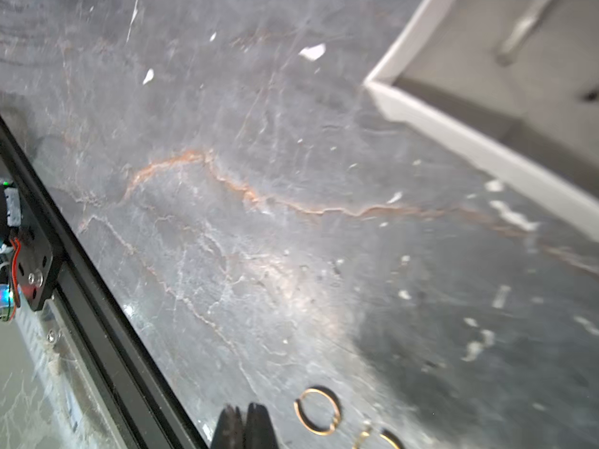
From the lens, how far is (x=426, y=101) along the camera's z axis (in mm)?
129

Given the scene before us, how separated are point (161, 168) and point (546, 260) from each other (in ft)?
0.61

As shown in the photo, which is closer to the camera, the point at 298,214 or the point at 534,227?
the point at 534,227

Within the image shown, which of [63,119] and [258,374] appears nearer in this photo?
[258,374]

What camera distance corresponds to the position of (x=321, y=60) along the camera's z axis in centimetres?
14.8

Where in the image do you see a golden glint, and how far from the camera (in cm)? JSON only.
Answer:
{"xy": [316, 409], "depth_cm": 14.2}

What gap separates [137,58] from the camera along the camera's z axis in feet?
0.68

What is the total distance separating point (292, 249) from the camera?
150mm

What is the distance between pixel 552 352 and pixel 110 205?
0.803 ft

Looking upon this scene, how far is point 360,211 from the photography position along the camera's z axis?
138 millimetres

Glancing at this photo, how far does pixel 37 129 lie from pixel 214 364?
0.28m

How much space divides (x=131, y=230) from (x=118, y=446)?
14.0 centimetres

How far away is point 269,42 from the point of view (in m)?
0.16

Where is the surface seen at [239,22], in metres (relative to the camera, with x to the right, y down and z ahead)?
(-0.032, -0.098, 0.168)

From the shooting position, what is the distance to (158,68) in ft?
0.64

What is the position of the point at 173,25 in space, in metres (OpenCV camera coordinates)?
(-0.078, -0.113, 0.190)

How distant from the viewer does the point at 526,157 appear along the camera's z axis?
0.380 feet

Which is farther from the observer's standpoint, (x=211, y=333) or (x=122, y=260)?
(x=122, y=260)
